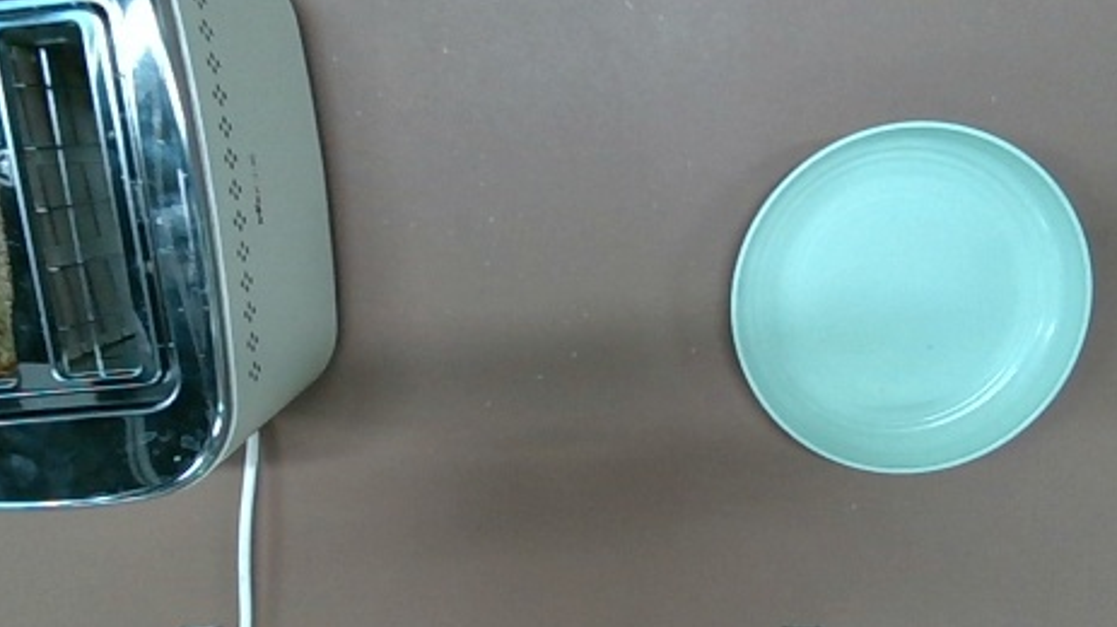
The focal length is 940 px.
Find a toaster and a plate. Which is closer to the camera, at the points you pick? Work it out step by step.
Toaster: pixel (119, 61), depth: about 35.5 cm
Plate: pixel (913, 273), depth: about 53.3 cm
Depths: 35.5 < 53.3
Closer to the camera: toaster
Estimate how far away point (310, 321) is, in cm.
48.5
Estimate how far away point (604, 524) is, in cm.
57.2
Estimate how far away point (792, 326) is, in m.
0.54
